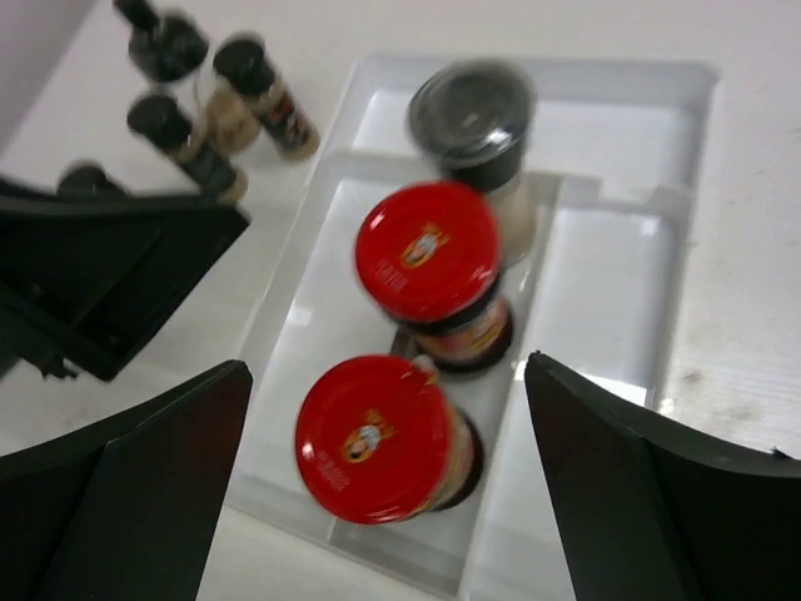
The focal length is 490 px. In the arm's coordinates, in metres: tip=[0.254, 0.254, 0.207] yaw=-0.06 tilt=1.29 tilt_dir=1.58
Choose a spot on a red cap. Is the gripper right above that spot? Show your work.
Red cap: at (373, 432)
Going straight down, the gripper lands at: (421, 399)
Gap right in the picture ~ -0.019 m
Gap up in the picture ~ -0.011 m
Picture right, in the arm's axes = (cos(yaw), sin(yaw)) = (cos(-0.06), sin(-0.06)) = (0.998, -0.060)
Picture up, in the arm's axes = (-sin(yaw), cos(yaw)) = (0.060, 0.998)
Move = gap right * picture right + gap up * picture up = -0.019 * (0.998, -0.060) + (-0.011) * (0.060, 0.998) = (-0.020, -0.010) m
Goal = tip + move = (0.254, 0.254) + (-0.020, -0.010) = (0.234, 0.244) m
Length of the move = sqrt((-0.020)**2 + (-0.010)**2) = 0.022 m
Lined up (within 0.02 m)? 0.022 >= 0.02, so no
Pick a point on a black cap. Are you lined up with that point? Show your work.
Black cap: at (240, 61)
Going straight down, the gripper lands at: (421, 399)
Gap right in the picture ~ -0.131 m
Gap up in the picture ~ 0.257 m
Picture right, in the arm's axes = (cos(yaw), sin(yaw)) = (cos(-0.06), sin(-0.06)) = (0.998, -0.060)
Picture up, in the arm's axes = (-sin(yaw), cos(yaw)) = (0.060, 0.998)
Move = gap right * picture right + gap up * picture up = -0.131 * (0.998, -0.060) + 0.257 * (0.060, 0.998) = (-0.115, 0.264) m
Goal = tip + move = (0.254, 0.254) + (-0.115, 0.264) = (0.139, 0.518) m
Length of the move = sqrt((-0.115)**2 + 0.264**2) = 0.288 m
Lined up (within 0.02 m)? 0.288 >= 0.02, so no
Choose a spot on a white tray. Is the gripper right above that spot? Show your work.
White tray: at (618, 125)
Going straight down, the gripper lands at: (421, 399)
Gap right in the picture ~ 0.127 m
Gap up in the picture ~ 0.224 m
Picture right, in the arm's axes = (cos(yaw), sin(yaw)) = (cos(-0.06), sin(-0.06)) = (0.998, -0.060)
Picture up, in the arm's axes = (-sin(yaw), cos(yaw)) = (0.060, 0.998)
Move = gap right * picture right + gap up * picture up = 0.127 * (0.998, -0.060) + 0.224 * (0.060, 0.998) = (0.140, 0.216) m
Goal = tip + move = (0.254, 0.254) + (0.140, 0.216) = (0.394, 0.470) m
Length of the move = sqrt(0.140**2 + 0.216**2) = 0.257 m
Lined up (within 0.02 m)? 0.257 >= 0.02, so no
